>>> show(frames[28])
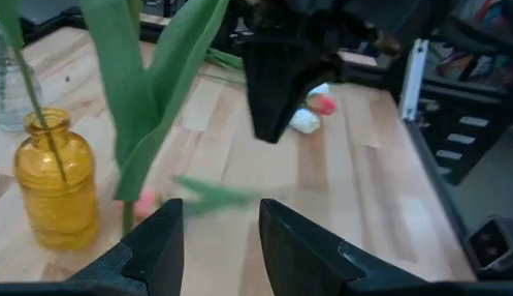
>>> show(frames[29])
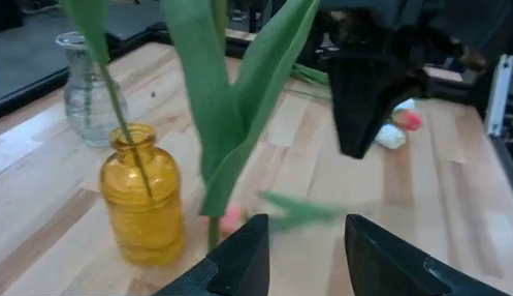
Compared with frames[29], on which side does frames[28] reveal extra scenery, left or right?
right
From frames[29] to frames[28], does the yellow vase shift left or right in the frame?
left
